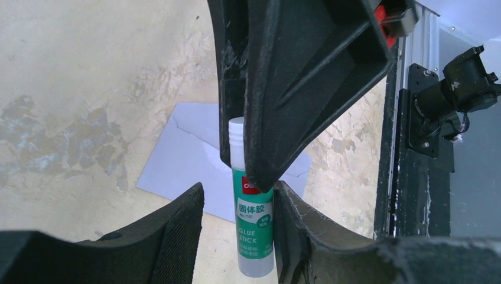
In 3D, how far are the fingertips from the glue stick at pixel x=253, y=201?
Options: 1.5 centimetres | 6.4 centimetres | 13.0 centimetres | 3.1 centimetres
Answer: 3.1 centimetres
